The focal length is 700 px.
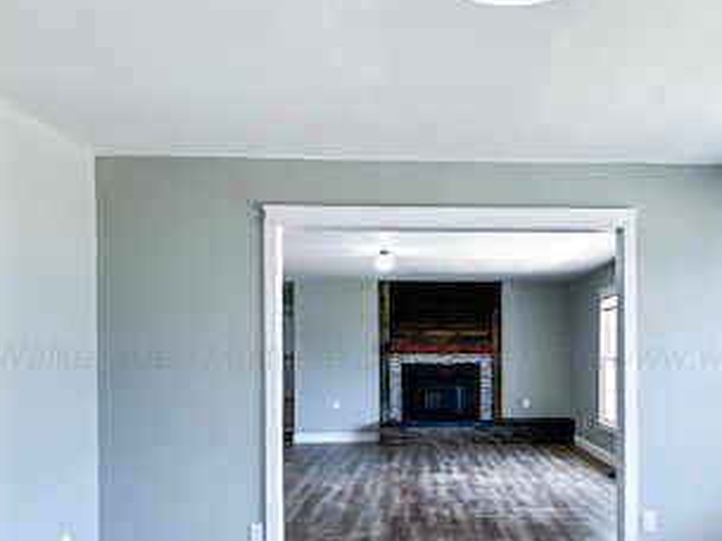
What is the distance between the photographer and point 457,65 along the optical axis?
9.17 feet

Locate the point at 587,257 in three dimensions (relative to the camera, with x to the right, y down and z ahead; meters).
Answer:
(2.63, -0.15, 7.85)

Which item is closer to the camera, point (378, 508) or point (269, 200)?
point (269, 200)

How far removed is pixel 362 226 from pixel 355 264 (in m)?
4.86

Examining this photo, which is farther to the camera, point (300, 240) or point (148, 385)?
point (300, 240)

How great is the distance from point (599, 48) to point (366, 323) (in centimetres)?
834

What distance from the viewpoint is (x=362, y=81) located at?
9.90 ft

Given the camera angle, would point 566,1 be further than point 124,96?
No

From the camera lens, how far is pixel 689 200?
13.0 ft

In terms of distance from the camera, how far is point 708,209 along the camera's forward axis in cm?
394

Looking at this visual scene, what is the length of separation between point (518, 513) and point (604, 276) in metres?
4.00

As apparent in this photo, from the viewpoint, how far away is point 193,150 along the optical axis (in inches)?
163

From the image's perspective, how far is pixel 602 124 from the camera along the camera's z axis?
3.38 meters

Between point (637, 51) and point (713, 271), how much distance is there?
1863 millimetres

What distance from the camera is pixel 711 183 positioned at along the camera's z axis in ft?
13.0

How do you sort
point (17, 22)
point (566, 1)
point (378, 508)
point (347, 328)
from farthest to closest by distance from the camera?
point (347, 328)
point (378, 508)
point (17, 22)
point (566, 1)

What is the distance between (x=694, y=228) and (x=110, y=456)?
3.57m

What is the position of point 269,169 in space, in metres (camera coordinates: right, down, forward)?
(-0.48, -0.54, 4.17)

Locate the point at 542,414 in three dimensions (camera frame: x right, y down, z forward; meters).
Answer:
(2.76, 2.18, 10.17)

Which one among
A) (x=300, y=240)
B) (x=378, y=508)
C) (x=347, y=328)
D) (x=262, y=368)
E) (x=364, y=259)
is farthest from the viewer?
(x=347, y=328)

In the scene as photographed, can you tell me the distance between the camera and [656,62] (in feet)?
8.74

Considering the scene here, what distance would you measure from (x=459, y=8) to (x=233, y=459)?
2.71 metres

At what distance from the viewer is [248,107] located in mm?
3402
